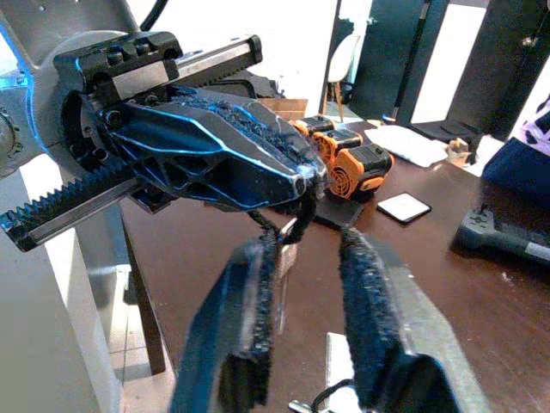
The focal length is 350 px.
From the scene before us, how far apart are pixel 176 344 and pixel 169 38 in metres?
0.280

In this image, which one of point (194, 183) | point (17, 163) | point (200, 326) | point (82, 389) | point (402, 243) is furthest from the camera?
point (82, 389)

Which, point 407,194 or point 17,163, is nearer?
point 17,163

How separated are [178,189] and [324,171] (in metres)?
0.045

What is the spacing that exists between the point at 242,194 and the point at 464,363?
59 mm

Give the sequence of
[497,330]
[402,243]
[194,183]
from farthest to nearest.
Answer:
[402,243], [497,330], [194,183]

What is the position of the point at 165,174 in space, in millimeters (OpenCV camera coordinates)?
(-32, -8, 100)

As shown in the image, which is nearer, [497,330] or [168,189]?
[168,189]

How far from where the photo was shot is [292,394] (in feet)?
0.944

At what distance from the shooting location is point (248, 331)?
0.070 metres

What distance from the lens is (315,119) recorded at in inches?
25.66

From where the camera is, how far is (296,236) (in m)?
0.101

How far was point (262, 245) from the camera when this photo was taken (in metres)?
0.094

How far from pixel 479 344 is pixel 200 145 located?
375mm

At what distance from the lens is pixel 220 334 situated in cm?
6.9

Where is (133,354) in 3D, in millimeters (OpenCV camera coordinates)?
(-429, 460, 1050)

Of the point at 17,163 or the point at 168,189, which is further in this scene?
the point at 17,163

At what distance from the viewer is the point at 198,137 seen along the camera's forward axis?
0.086 metres

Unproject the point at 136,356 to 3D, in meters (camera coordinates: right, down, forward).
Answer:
(-0.419, 0.466, 1.045)

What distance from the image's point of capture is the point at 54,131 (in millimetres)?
124

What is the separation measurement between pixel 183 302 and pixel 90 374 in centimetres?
49.8

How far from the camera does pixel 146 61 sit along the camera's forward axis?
4.34 inches

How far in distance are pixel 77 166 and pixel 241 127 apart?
0.080 meters
